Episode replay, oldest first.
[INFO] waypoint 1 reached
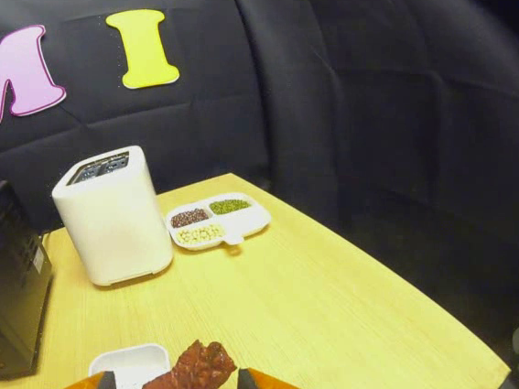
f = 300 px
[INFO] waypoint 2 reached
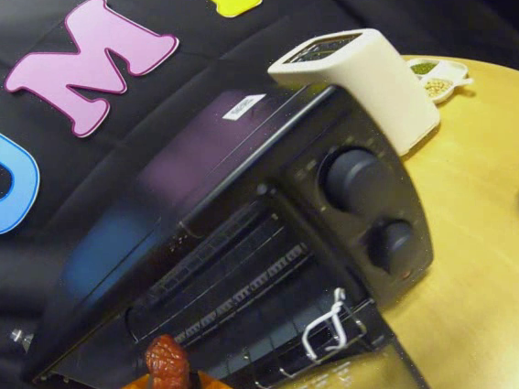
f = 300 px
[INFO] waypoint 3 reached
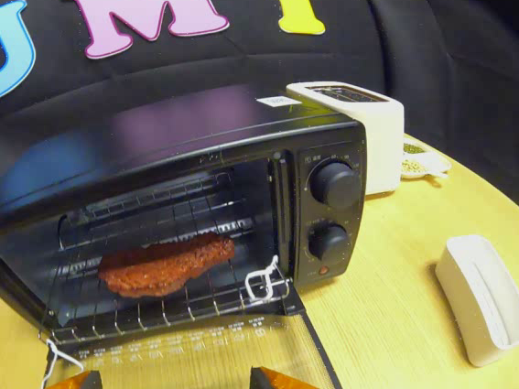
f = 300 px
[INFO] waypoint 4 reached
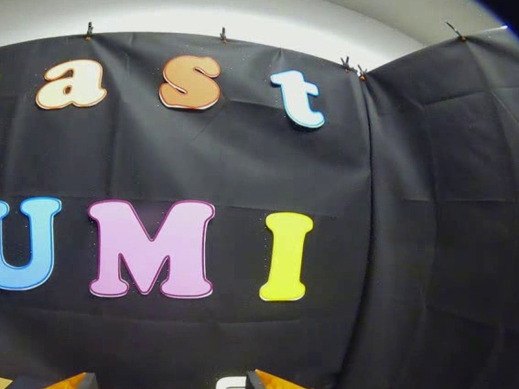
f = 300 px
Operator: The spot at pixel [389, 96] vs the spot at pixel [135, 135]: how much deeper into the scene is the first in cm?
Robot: ~31.0 cm.
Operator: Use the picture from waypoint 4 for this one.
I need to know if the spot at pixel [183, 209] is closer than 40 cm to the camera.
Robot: No.
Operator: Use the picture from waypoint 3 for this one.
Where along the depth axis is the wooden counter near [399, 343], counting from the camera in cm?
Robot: ~23.1 cm.
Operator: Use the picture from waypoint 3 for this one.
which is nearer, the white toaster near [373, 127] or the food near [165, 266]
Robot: The food.
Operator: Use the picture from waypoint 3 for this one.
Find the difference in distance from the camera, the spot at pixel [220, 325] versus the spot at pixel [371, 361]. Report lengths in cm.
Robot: ~4.5 cm.
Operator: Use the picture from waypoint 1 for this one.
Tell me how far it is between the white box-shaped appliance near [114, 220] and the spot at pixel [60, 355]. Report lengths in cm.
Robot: ~18.1 cm.
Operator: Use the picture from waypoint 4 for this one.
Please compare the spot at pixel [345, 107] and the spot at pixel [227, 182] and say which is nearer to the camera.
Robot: The spot at pixel [227, 182].
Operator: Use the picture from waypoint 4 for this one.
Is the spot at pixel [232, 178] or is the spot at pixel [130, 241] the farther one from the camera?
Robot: The spot at pixel [232, 178].
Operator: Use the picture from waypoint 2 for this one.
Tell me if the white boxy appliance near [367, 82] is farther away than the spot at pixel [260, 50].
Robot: No.
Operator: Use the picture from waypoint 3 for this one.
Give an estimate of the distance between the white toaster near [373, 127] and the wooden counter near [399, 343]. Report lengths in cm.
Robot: ~28.2 cm.
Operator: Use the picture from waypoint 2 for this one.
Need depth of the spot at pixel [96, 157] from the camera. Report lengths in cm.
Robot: ~63.2 cm.
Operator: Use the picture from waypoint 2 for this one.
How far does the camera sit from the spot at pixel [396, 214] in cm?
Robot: ~17.7 cm.
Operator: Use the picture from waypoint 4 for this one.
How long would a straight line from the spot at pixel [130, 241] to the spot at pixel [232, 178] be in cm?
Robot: ~37.6 cm.
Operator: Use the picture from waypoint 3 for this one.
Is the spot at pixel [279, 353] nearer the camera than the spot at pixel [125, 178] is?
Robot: No.
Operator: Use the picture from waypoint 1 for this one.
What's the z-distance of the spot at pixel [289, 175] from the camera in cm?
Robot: ~103.6 cm.
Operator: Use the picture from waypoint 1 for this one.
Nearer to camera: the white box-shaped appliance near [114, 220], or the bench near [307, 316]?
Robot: The bench.
